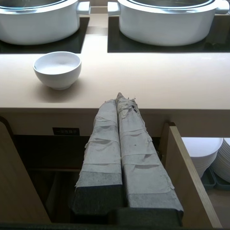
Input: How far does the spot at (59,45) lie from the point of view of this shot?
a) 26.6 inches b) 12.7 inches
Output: a)
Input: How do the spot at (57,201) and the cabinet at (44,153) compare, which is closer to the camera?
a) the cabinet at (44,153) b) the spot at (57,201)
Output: a)
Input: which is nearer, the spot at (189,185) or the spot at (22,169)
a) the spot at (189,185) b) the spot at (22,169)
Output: a)
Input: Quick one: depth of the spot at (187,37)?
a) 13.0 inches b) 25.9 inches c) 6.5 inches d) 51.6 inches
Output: b)
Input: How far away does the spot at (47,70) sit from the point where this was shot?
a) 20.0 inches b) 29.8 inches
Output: a)
